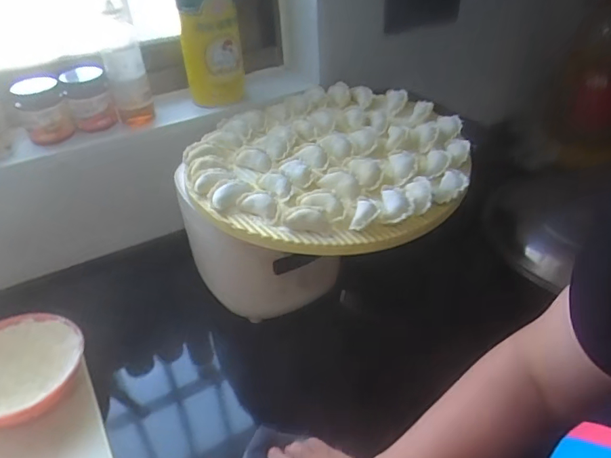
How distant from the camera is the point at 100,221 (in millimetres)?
848

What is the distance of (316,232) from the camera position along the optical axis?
566mm

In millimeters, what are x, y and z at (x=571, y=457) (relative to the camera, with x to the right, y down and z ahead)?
(139, 120, 256)

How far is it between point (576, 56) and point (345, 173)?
2.032 feet

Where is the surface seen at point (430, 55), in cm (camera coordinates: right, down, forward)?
(27.4, -37.9, 107.4)

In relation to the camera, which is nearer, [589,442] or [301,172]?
[589,442]

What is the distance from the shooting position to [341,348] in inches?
30.31

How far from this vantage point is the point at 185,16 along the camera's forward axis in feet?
2.489

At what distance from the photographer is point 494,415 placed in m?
0.398

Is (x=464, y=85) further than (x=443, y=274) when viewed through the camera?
Yes

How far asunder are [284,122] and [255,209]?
23.4cm

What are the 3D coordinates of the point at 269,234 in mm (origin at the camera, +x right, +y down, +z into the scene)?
(-42, 6, 571)

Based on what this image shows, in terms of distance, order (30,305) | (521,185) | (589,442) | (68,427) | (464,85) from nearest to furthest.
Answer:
(589,442) → (68,427) → (30,305) → (521,185) → (464,85)

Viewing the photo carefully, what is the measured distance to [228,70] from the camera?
83.0 centimetres

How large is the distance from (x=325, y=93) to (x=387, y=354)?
445 mm

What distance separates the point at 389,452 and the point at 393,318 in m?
0.319

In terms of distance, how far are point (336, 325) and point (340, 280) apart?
0.079 meters

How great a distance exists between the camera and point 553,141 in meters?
1.010

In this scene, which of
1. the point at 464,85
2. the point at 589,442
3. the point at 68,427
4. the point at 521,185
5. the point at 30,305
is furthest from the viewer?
the point at 464,85

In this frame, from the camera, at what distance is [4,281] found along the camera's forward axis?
0.843 m

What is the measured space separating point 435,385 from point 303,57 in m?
0.719

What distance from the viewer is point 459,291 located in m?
0.754
